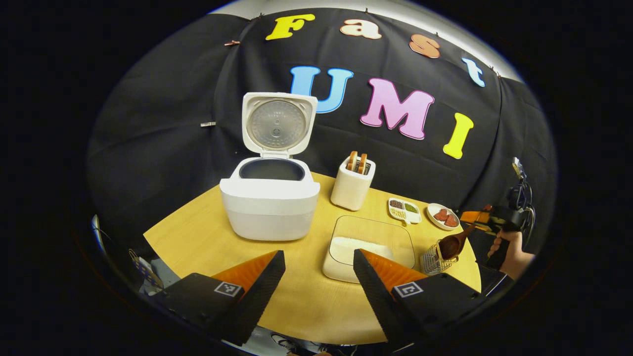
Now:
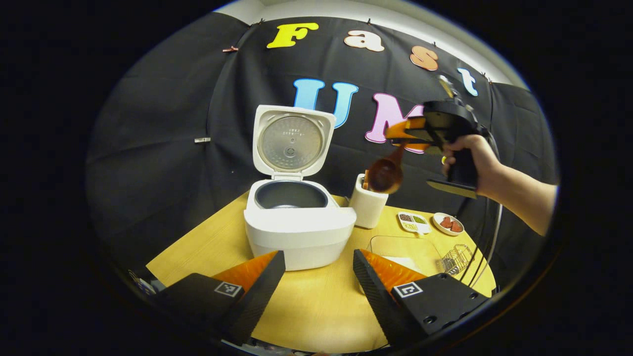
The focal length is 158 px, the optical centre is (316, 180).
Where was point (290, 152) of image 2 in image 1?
[275, 132]
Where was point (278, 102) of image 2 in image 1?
[274, 88]
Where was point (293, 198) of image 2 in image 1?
[275, 172]
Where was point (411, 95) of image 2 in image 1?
[409, 80]
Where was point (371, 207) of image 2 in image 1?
[354, 188]
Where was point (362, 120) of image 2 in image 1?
[357, 104]
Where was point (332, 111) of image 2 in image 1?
[327, 95]
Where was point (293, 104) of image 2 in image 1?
[289, 89]
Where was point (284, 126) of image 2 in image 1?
[269, 110]
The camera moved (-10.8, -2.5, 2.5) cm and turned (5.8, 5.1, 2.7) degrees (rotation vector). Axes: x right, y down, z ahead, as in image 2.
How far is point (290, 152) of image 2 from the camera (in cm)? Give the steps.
In image 1: (275, 132)
Lens distortion: too large to triangulate
Depth ≈ 48.3 cm
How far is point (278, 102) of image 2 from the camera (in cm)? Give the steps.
In image 1: (274, 88)
Lens distortion: too large to triangulate
Depth ≈ 72.1 cm
